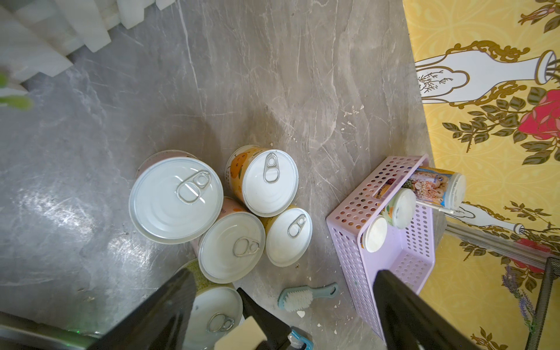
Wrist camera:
fingertip-to-loose cans at pixel (231, 246) distance (centimeters) ... 12.9
fingertip-to-small brush at pixel (303, 297) distance (centimeters) ... 31.7
